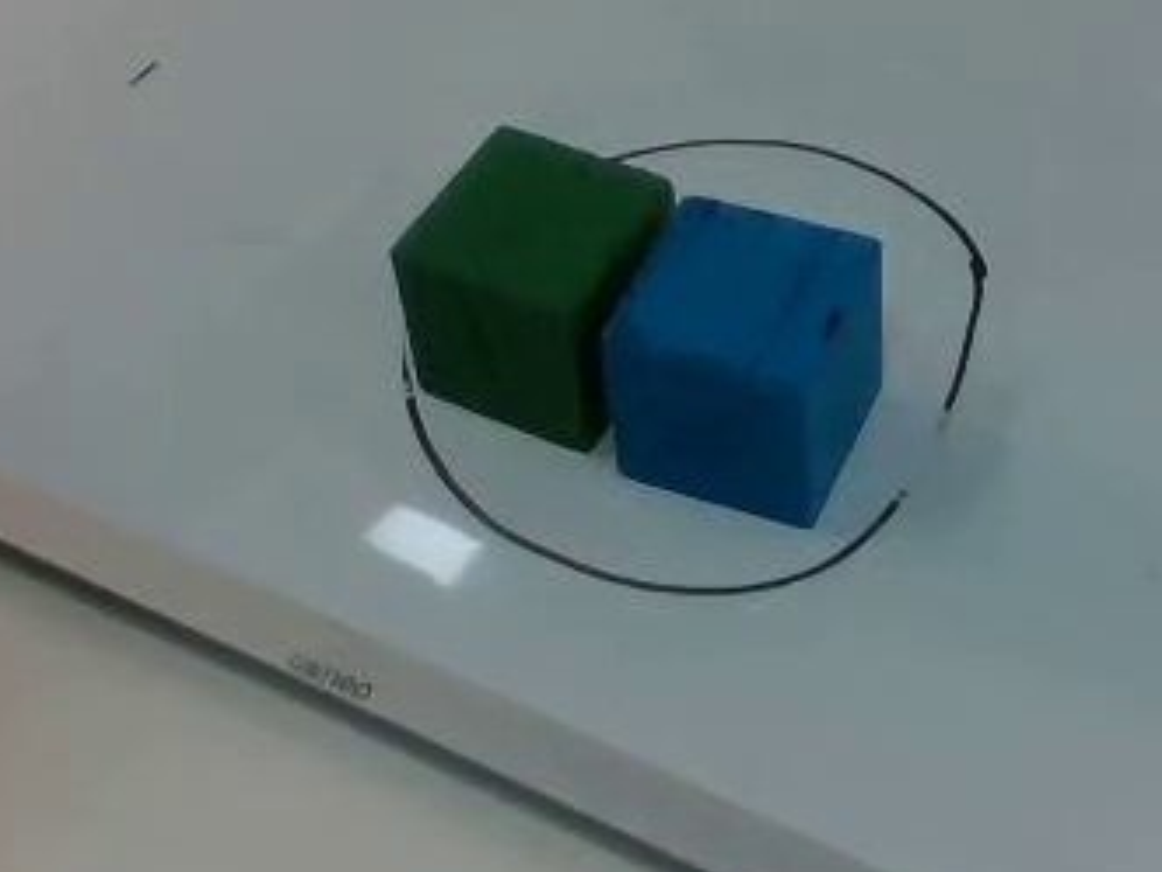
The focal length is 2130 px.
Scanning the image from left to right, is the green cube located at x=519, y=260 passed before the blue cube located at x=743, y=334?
yes
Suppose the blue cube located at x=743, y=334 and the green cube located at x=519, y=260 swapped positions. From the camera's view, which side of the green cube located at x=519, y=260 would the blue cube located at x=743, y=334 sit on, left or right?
left
